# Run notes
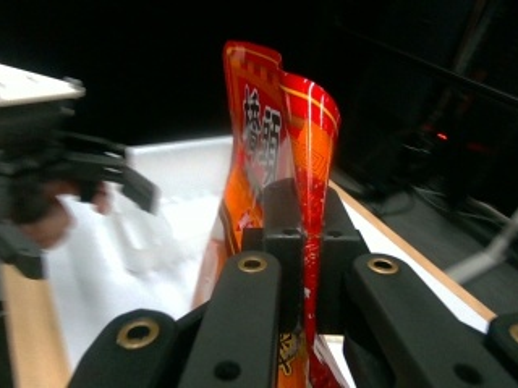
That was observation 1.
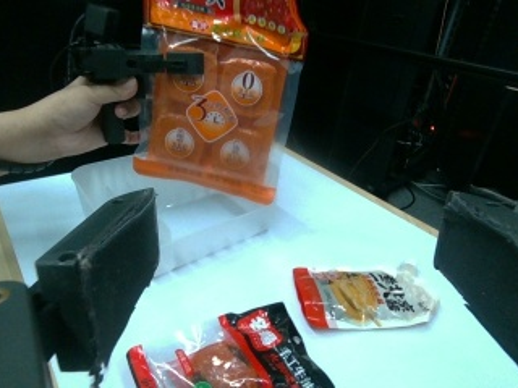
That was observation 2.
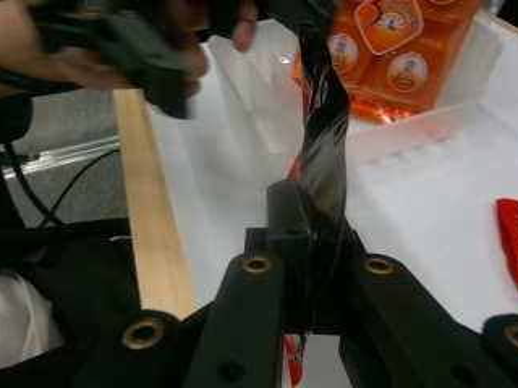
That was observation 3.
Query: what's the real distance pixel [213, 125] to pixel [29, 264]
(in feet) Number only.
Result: 0.8
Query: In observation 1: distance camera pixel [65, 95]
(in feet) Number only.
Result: 0.9
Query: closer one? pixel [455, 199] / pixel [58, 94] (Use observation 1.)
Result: pixel [58, 94]
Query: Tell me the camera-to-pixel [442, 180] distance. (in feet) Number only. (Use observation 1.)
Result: 7.0
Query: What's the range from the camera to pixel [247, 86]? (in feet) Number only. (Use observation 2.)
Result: 1.3
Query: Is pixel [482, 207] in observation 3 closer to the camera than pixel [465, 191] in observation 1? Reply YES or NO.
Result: YES.
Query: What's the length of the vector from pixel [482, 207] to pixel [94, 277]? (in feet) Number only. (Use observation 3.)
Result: 1.1
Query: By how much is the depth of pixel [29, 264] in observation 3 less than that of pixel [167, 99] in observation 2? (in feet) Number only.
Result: 0.2
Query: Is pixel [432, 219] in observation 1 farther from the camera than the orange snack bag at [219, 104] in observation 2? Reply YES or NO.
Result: YES.
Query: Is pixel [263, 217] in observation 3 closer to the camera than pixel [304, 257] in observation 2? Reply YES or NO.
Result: YES.
